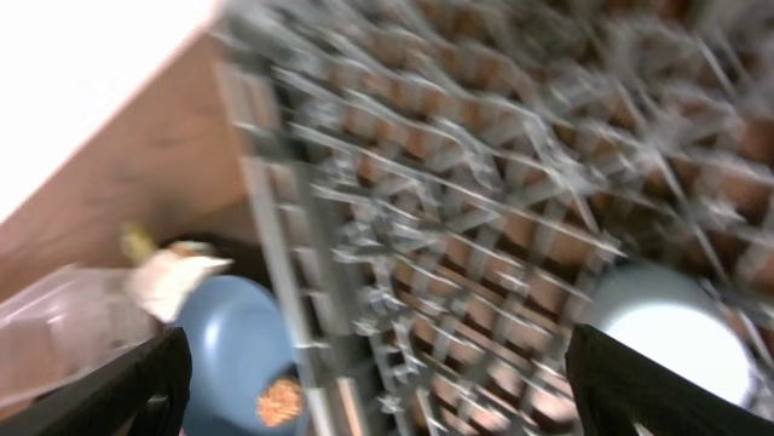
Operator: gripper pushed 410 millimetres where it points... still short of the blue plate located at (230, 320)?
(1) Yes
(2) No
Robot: (2)
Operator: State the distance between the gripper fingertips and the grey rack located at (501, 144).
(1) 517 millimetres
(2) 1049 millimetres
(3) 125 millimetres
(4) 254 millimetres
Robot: (4)
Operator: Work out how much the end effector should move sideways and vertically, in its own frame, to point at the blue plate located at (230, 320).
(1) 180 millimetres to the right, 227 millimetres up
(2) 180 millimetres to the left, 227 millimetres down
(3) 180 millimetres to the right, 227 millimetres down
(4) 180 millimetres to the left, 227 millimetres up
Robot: (2)
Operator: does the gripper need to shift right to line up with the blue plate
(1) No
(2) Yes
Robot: (1)
